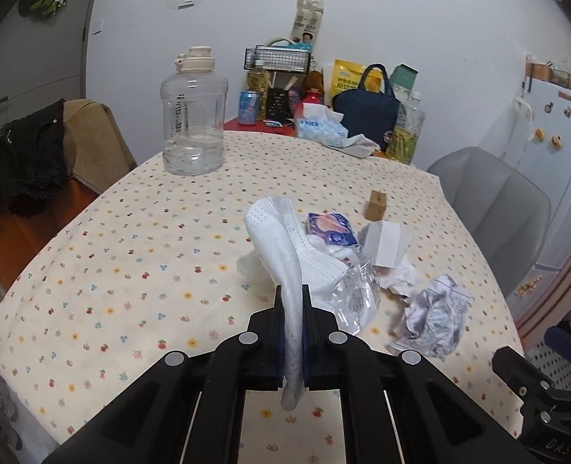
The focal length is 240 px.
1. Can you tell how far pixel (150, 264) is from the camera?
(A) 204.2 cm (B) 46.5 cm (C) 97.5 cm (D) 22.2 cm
D
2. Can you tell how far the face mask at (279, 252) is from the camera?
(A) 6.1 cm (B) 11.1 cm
B
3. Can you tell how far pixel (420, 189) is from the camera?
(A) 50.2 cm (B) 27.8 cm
A
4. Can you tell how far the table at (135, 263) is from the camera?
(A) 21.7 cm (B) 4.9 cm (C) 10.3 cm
A
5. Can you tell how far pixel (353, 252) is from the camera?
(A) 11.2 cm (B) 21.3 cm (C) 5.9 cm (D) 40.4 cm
B
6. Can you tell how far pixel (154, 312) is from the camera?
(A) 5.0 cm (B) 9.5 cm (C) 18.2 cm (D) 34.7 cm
C
